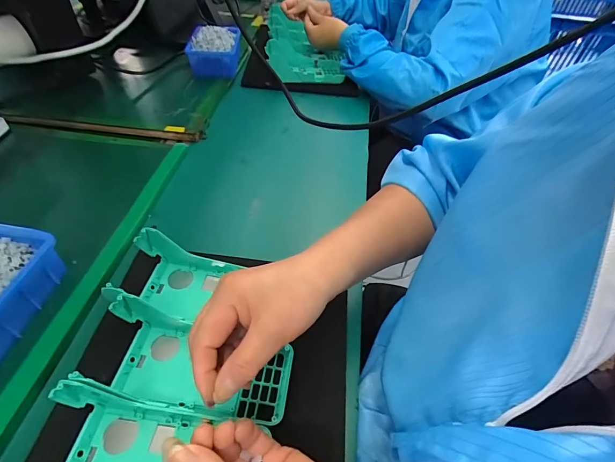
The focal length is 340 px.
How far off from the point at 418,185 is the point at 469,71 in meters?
0.476

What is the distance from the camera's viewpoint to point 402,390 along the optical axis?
0.244 m

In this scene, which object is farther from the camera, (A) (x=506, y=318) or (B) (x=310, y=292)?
(B) (x=310, y=292)

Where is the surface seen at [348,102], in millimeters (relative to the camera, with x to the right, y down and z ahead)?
(87, -275, 731)

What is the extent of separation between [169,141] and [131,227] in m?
0.192

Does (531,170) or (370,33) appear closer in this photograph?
(531,170)

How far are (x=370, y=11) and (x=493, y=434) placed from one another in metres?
1.129

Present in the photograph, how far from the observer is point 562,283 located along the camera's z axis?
190 millimetres

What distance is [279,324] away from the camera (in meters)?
0.228

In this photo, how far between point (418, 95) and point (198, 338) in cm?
63.1

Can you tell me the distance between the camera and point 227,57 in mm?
678

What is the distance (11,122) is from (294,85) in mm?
505

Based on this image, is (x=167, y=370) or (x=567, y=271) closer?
(x=567, y=271)

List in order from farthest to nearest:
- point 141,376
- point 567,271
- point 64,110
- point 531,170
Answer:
1. point 64,110
2. point 141,376
3. point 531,170
4. point 567,271

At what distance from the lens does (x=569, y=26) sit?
1012mm

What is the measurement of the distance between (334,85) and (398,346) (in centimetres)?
60.9

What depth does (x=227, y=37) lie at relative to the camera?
2.306ft

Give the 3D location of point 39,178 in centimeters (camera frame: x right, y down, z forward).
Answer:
(-40.9, -8.0, 52.0)

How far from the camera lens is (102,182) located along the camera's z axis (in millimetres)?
528

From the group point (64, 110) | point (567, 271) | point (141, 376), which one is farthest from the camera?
point (64, 110)

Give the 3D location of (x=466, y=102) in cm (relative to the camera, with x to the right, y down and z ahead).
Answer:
(35.6, -28.8, 76.4)

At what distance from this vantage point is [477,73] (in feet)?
2.198

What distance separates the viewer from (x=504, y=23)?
2.120 feet
